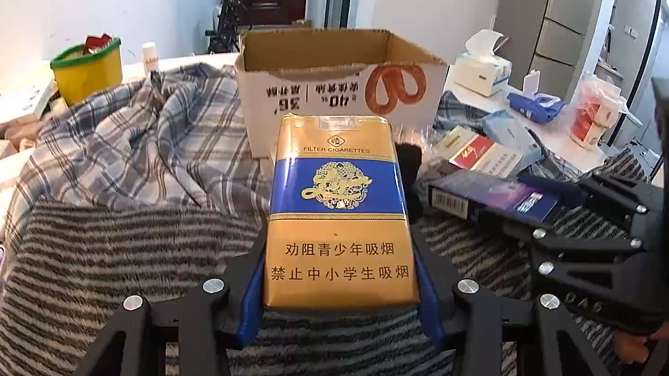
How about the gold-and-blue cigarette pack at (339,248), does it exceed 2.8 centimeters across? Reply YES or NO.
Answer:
YES
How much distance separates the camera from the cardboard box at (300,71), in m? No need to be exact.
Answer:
0.24 meters
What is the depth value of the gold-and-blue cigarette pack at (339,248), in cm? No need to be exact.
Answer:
9 centimeters
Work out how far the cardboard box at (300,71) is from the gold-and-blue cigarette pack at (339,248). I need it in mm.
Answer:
186 millimeters
